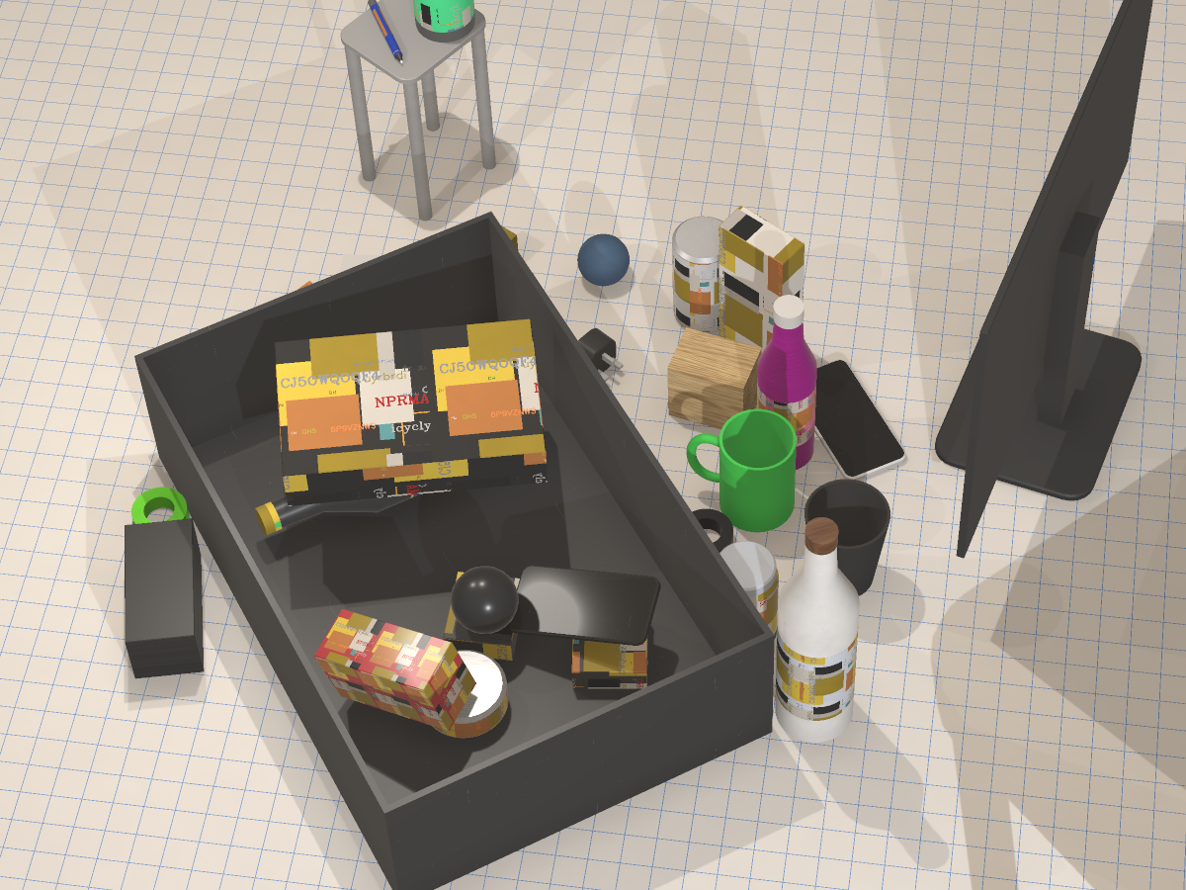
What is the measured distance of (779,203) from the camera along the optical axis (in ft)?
11.057

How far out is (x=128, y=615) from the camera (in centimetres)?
298.5

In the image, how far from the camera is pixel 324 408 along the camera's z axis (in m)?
3.011

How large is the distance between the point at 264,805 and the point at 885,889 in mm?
600

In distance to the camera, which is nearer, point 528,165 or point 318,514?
point 318,514

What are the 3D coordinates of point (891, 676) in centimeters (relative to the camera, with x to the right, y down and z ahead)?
(29.4, 22.8, 299.0)

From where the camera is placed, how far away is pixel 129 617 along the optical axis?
2.984m

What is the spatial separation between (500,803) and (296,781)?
0.243 metres

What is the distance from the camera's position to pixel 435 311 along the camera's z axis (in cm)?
321.6

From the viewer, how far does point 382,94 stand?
349.2 centimetres

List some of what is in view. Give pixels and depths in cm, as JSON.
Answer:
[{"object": "mug", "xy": [752, 469], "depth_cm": 301.7}, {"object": "phone", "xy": [852, 424], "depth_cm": 317.0}]

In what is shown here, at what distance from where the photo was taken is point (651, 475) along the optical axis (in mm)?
2963

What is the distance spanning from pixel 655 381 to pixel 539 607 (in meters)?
0.346

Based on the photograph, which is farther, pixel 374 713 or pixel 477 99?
pixel 477 99

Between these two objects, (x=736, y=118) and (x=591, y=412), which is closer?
(x=591, y=412)

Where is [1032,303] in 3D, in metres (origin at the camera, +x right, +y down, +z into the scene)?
(0.418, -0.135, 2.887)

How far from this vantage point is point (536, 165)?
3.417 m

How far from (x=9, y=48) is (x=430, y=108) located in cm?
52.5
